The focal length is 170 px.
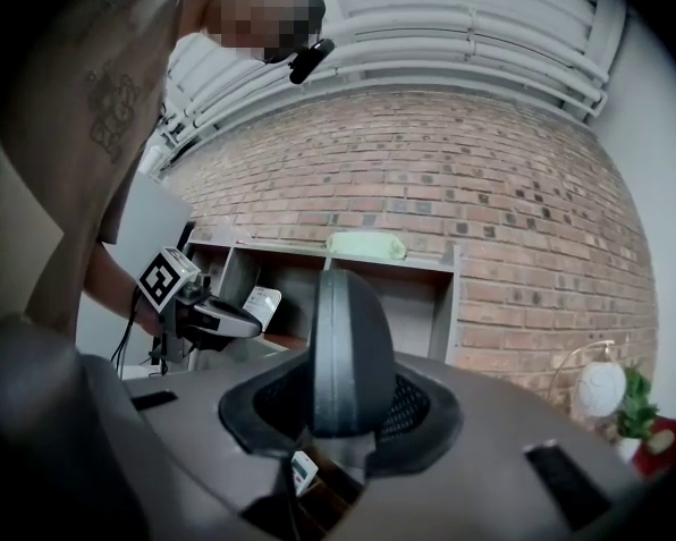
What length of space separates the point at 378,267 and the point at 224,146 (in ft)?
5.479

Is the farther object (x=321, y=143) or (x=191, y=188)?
(x=191, y=188)

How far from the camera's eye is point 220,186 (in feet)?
2.884

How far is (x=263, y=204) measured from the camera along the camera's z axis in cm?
68.3

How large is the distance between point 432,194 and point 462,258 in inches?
8.72

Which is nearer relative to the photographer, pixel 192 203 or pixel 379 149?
pixel 379 149

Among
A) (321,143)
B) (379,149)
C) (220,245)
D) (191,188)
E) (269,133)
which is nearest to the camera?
(220,245)

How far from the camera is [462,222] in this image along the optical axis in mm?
420

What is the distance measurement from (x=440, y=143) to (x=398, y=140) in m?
0.169

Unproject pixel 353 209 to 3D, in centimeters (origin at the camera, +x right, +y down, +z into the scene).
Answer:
(5.0, -20.1, 53.8)

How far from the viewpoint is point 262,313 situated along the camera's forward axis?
43.9 centimetres

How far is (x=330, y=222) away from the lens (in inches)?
21.68

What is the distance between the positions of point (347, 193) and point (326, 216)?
0.112 m

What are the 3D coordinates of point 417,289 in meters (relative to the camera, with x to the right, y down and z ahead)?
(0.204, 0.050, 0.410)

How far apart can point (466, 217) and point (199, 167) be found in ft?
6.550

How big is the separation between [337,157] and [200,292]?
684mm

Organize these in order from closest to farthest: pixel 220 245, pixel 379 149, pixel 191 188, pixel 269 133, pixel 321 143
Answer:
pixel 220 245 < pixel 379 149 < pixel 321 143 < pixel 269 133 < pixel 191 188

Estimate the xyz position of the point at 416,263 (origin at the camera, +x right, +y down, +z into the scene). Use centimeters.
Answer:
(14.7, -1.2, 30.1)

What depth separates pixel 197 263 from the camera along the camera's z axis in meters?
0.596

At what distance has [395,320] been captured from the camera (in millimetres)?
410

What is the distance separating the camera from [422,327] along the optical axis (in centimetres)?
38.5

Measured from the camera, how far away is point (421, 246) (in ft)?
1.454

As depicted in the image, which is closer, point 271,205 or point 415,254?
point 415,254
